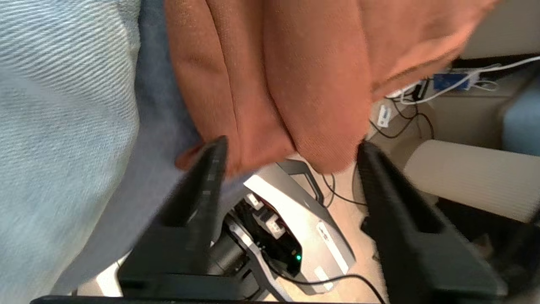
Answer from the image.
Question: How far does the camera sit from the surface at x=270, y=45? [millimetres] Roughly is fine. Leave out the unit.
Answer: 139

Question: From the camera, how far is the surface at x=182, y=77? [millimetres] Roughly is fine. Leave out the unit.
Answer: 126

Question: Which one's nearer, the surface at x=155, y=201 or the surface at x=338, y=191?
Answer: surface at x=155, y=201

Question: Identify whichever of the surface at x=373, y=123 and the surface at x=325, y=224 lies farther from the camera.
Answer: surface at x=373, y=123

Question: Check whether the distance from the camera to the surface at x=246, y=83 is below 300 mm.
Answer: Yes

